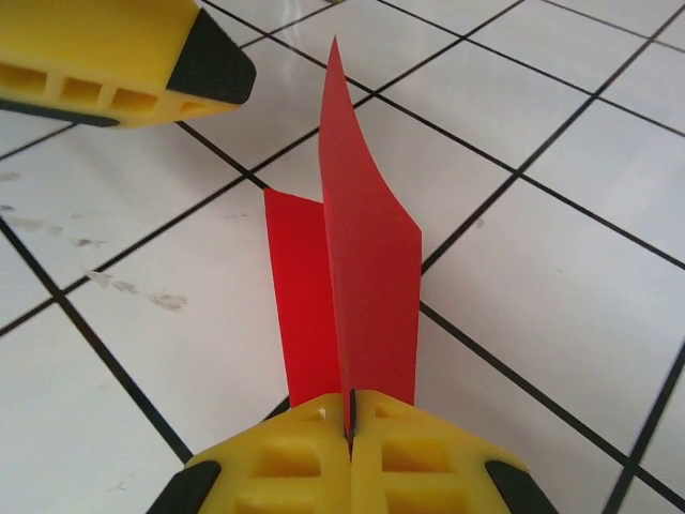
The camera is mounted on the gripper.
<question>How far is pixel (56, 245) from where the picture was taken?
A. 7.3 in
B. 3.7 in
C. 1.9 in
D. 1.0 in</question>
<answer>A.</answer>
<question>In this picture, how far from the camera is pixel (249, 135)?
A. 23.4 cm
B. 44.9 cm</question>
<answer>A.</answer>
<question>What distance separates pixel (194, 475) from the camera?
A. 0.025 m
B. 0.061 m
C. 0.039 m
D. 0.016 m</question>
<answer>B.</answer>
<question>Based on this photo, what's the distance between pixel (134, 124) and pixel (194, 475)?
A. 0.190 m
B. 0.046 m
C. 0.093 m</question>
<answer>C.</answer>
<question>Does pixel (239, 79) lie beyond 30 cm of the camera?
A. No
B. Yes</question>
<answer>A.</answer>
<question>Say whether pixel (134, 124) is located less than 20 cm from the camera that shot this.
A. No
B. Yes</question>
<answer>B.</answer>
